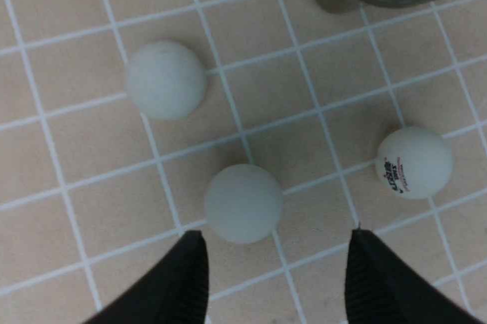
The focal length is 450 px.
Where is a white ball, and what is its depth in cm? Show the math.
Pixel: (244, 197)
Endpoints: (243, 164), (243, 243)
Size in pixels = 243 - 164 = 79 px
Physical size ≈ 3.8 cm
Depth = focal length · physical size / size in pixels = 450 · 3.8 / 79 = 21.6 cm
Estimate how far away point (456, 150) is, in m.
0.279
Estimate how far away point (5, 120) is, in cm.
22.9
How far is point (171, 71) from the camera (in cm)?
21.4
